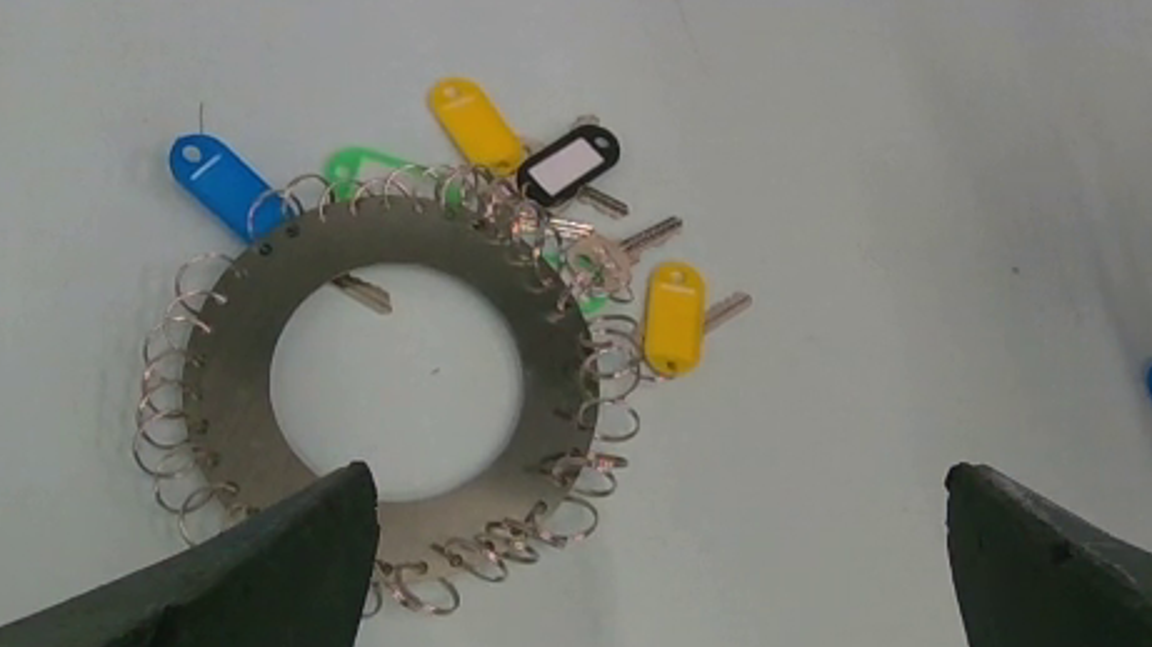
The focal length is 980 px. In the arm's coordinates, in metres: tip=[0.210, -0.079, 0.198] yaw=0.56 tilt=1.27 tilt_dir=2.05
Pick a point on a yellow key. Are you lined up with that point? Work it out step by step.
Yellow key: at (463, 106)
Going straight down, the gripper lands at: (513, 639)
Offset right in the image ≈ -0.031 m
Offset up in the image ≈ 0.200 m
Image right, in the arm's axes = (cos(yaw), sin(yaw)) = (cos(0.56), sin(0.56)) = (0.847, 0.531)
Image up, in the arm's axes = (-sin(yaw), cos(yaw)) = (-0.531, 0.847)
Move = offset right · image right + offset up · image up = -0.031 · (0.847, 0.531) + 0.200 · (-0.531, 0.847) = (-0.132, 0.153) m
Target = tip + move = (0.210, -0.079) + (-0.132, 0.153) = (0.078, 0.074) m
Length of the move = √((-0.132)² + 0.153²) = 0.202 m
Lined up (within 0.02 m)? 0.202 ≥ 0.02, so no
